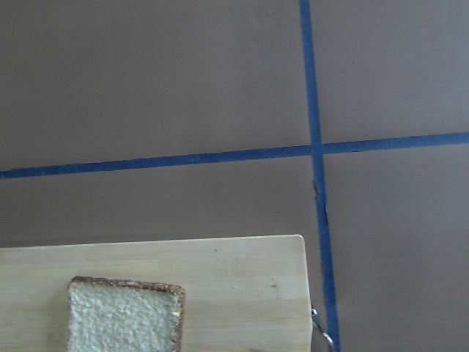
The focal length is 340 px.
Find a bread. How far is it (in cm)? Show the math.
Pixel: (122, 315)
Edges: (70, 314), (181, 315)
Size in the image = √((181 - 70)² + (315 - 314)²) = 111 px
Actual size ≈ 11.1 cm
Distance from the camera = focal length · actual size / size in the image = 340 · 11.1 / 111 = 34.0 cm
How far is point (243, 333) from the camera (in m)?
0.306
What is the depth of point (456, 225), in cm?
30.5
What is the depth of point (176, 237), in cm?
33.9
